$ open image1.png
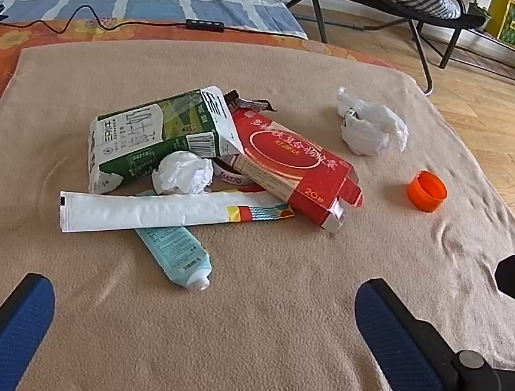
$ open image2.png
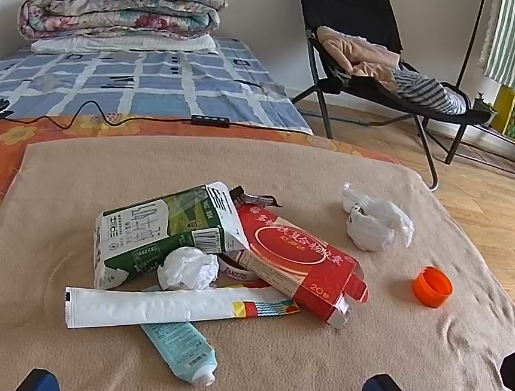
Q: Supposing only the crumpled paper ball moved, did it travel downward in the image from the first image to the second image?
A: yes
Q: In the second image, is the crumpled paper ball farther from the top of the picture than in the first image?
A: yes
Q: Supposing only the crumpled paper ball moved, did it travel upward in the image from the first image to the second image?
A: no
